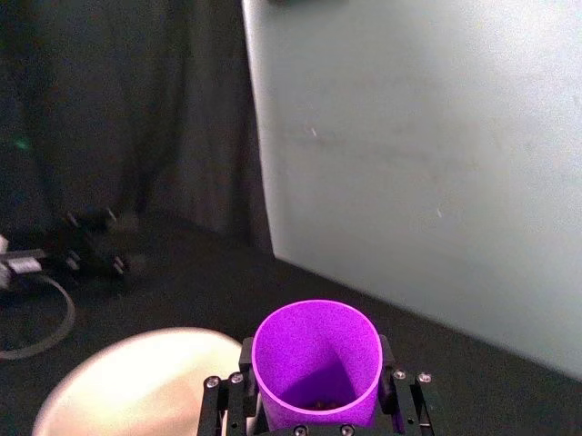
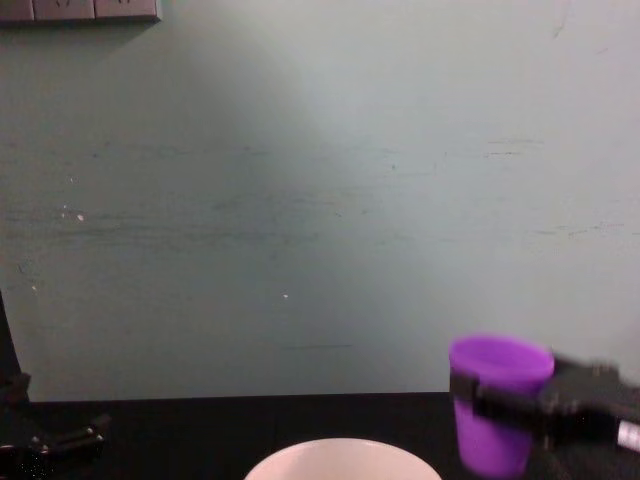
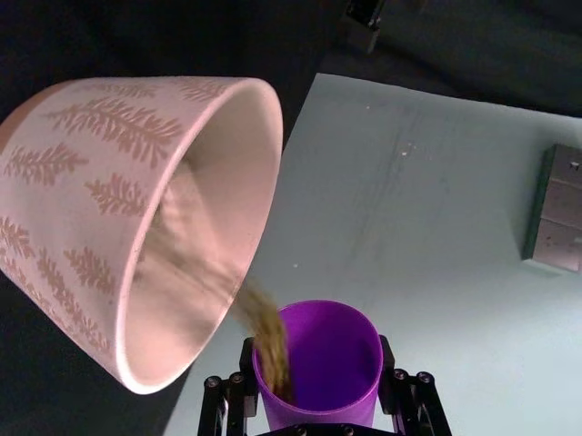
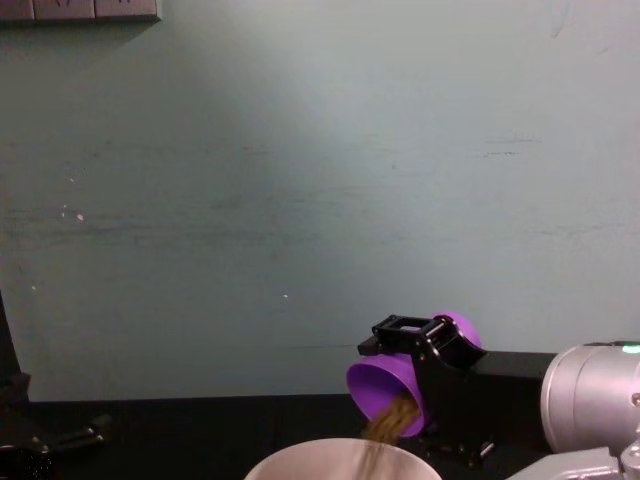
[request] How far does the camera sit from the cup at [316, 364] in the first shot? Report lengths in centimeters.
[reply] The cup at [316, 364] in the first shot sits about 17 centimeters away.
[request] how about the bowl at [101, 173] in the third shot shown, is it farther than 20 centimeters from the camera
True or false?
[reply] False.
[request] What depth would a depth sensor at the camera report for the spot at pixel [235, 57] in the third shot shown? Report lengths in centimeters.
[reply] I'd say 27 centimeters.
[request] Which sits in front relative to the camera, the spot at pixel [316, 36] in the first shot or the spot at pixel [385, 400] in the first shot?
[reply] Looks like the spot at pixel [385, 400] in the first shot.
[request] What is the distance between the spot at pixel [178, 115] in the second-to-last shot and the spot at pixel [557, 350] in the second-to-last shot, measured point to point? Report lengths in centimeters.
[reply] Approximately 84 centimeters.
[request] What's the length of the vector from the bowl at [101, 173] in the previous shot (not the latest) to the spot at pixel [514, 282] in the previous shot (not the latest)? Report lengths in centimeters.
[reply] About 81 centimeters apart.
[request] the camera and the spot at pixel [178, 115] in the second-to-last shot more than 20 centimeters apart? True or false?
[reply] False.
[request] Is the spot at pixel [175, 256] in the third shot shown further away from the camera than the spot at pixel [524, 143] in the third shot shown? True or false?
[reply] False.
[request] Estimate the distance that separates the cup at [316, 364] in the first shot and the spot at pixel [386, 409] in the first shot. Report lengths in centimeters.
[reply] About 4 centimeters apart.
